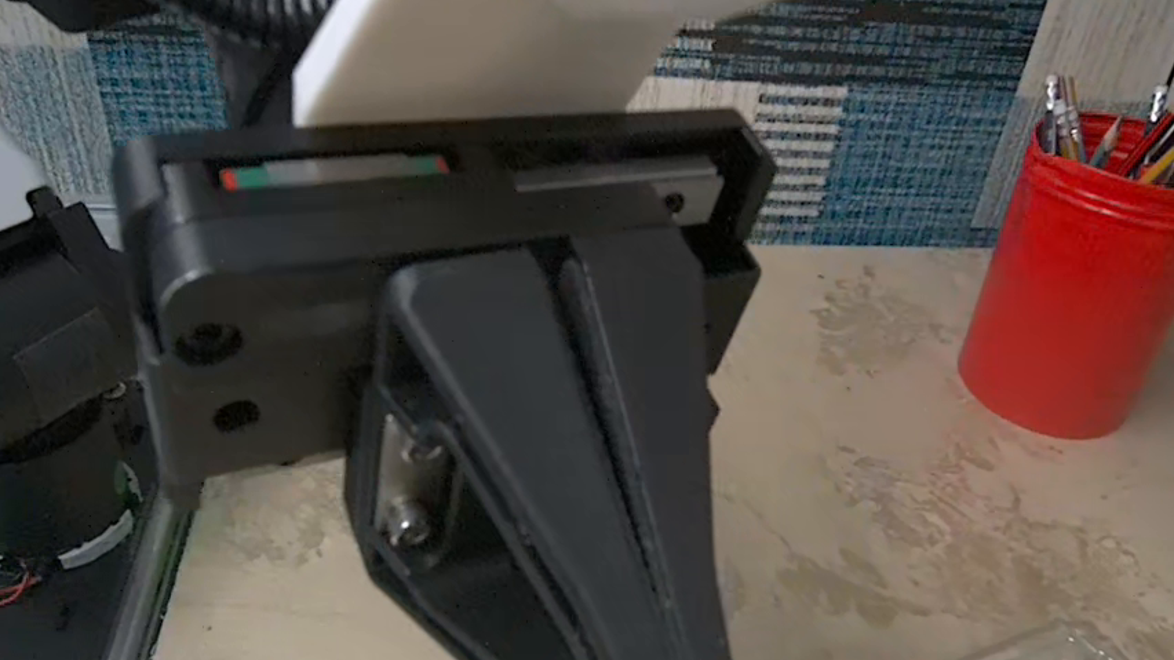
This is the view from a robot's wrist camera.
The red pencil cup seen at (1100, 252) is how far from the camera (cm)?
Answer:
51.0 centimetres
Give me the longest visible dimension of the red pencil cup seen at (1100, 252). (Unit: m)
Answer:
0.150 metres
